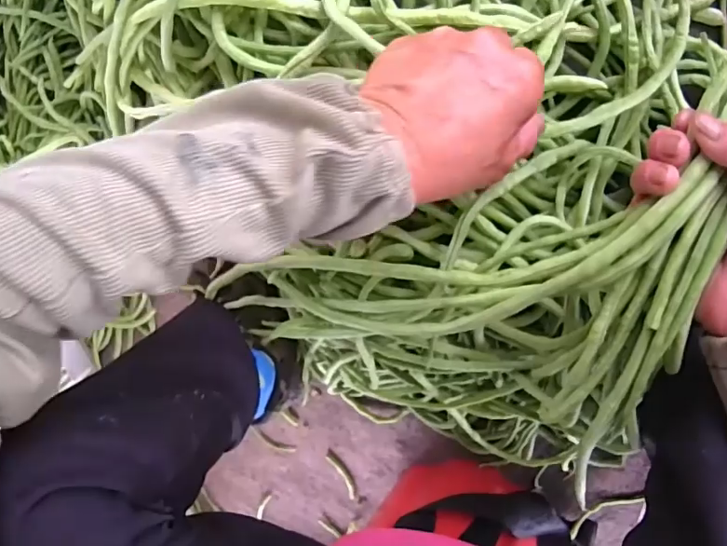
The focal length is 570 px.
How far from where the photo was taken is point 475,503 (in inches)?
20.36

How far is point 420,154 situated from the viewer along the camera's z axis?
239 mm

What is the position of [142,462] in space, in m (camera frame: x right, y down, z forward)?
(-0.106, 0.090, 0.249)

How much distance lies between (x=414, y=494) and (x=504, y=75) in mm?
475

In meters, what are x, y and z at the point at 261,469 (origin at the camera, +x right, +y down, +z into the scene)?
(-0.136, 0.263, 0.729)

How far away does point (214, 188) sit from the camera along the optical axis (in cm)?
20.1

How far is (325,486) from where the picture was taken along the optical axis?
2.299 ft

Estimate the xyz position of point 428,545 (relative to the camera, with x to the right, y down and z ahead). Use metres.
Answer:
(0.057, 0.234, 0.452)

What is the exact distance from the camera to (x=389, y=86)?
248mm

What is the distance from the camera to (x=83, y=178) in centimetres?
18.7

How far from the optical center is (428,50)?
252 millimetres

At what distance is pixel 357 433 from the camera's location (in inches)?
24.83

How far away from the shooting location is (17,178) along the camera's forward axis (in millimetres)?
184
